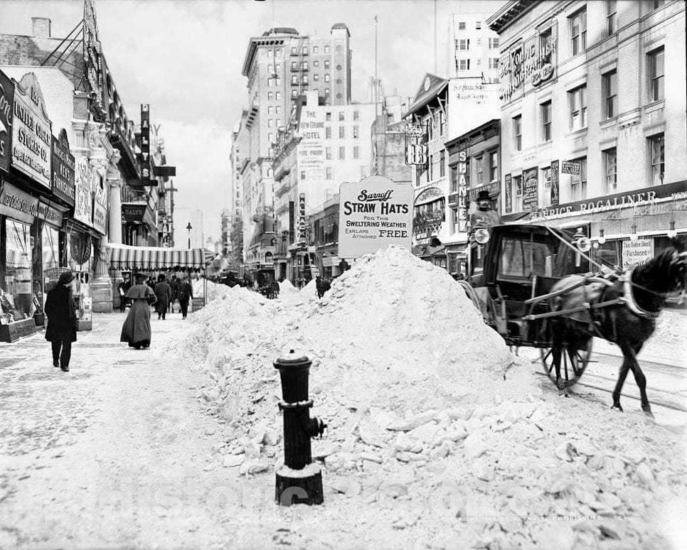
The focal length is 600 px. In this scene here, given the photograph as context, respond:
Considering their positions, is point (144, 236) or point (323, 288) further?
point (144, 236)

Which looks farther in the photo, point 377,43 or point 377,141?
point 377,141

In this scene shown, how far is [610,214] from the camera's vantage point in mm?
16062

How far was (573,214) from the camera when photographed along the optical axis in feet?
58.1

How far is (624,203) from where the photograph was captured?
50.7 ft

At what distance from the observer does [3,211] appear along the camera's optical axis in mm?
14133

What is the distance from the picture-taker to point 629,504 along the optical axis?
3850 mm

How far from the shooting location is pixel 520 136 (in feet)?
82.7

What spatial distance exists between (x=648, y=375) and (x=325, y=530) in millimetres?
6581

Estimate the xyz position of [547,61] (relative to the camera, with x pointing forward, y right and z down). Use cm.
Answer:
(1509, 514, -539)

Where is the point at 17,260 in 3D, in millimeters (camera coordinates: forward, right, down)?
(15352, -8376, -375)

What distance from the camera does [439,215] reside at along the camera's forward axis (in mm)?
36531

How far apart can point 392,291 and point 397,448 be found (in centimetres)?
222

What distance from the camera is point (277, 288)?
46375 mm

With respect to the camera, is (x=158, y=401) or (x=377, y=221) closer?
(x=158, y=401)

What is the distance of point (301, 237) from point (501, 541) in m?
66.5

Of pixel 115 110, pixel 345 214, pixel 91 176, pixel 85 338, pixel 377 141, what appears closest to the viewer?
pixel 345 214

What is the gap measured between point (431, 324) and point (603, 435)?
2.14m

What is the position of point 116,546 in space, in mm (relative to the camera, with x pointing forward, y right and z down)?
(3658, -1391, 1665)

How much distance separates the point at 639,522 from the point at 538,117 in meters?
17.2

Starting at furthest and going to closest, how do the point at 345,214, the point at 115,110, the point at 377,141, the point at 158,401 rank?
the point at 377,141 → the point at 115,110 → the point at 345,214 → the point at 158,401

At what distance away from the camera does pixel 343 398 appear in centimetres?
580

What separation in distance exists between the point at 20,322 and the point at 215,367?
24.0 ft
